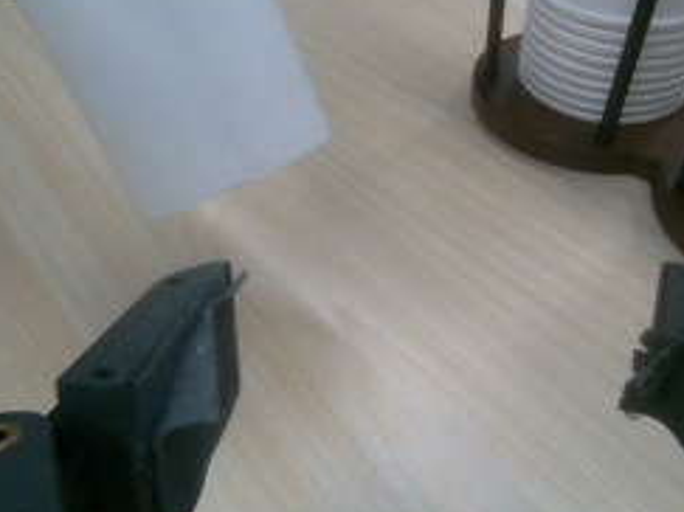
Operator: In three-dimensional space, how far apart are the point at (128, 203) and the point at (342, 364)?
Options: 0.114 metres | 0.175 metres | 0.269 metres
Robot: 0.114 metres
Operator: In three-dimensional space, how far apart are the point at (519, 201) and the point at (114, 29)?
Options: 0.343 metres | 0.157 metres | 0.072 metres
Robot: 0.157 metres
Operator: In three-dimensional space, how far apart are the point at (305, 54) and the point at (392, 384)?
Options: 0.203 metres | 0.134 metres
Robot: 0.203 metres
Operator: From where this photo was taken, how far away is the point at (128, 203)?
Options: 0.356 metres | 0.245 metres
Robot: 0.245 metres
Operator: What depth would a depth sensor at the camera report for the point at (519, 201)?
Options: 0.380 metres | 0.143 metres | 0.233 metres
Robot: 0.233 metres
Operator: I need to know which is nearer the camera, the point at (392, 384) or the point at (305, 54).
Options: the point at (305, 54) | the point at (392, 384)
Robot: the point at (392, 384)
